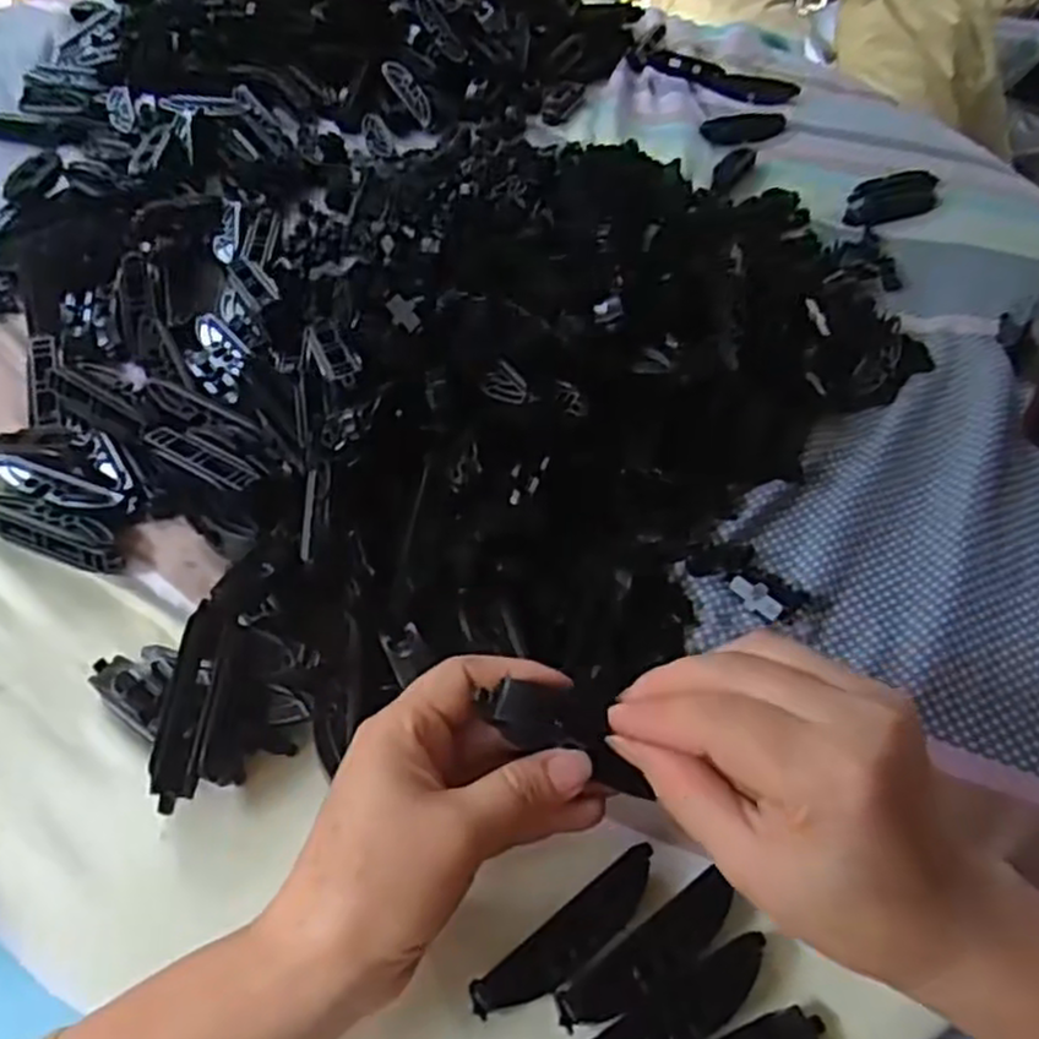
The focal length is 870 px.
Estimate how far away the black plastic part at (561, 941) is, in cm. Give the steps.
Edge pixels: (475, 1014), (649, 866)
Actual size ≈ 8.0 cm
Size in the image = √((649 - 475)² + (1014 - 866)²) = 228 px
Distance from the camera = focal length × actual size / size in the image = 870 × 8.0 / 228 = 30.5 cm
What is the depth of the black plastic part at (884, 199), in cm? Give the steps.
Edge pixels: (845, 209), (936, 187)
Actual size ≈ 7.1 cm
Size in the image = √((936 - 845)² + (209 - 187)²) = 94 px
Distance from the camera = focal length × actual size / size in the image = 870 × 7.1 / 94 = 65.7 cm
